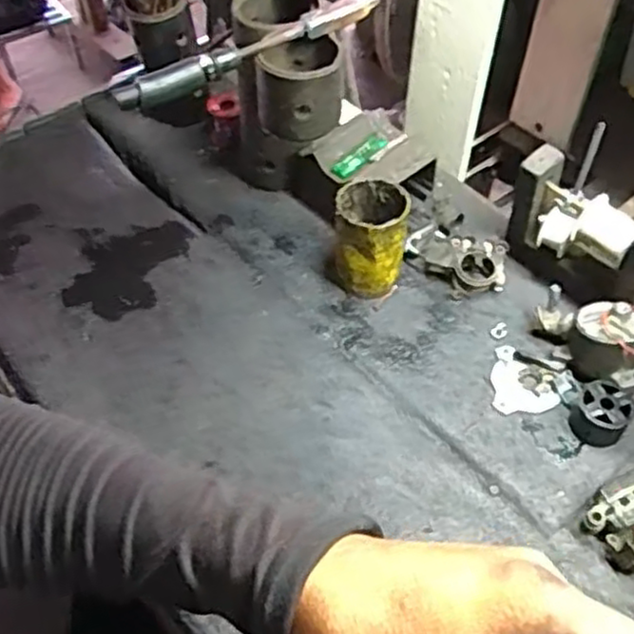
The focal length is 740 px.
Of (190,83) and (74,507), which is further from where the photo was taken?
(190,83)

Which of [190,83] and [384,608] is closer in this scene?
[384,608]

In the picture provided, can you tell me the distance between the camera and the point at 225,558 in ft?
0.92

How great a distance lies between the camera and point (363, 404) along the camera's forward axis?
0.76 m

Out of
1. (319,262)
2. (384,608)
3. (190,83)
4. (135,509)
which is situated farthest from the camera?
(319,262)

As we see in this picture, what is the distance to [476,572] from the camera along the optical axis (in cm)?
24.8

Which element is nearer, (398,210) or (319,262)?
(398,210)

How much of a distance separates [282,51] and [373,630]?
651 mm

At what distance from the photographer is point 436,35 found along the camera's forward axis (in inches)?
40.45

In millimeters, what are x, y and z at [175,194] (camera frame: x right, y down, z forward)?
(-186, -161, 964)

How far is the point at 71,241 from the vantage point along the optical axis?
36.65 inches

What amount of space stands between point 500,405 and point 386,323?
15.3cm

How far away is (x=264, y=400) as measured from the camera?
2.519ft

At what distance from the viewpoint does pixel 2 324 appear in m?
0.84

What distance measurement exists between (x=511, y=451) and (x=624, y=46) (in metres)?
2.24

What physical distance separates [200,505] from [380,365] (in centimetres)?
50.3

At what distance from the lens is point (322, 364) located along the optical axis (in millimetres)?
790

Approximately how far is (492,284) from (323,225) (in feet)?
0.75

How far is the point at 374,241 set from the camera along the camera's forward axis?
76.5 cm

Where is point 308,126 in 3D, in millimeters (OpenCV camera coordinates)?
(-9, -200, 770)

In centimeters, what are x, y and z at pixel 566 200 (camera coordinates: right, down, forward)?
(25.9, -12.2, 76.7)

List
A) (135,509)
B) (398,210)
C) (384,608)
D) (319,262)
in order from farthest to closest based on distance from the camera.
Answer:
(319,262), (398,210), (135,509), (384,608)

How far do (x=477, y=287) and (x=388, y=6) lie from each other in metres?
1.46
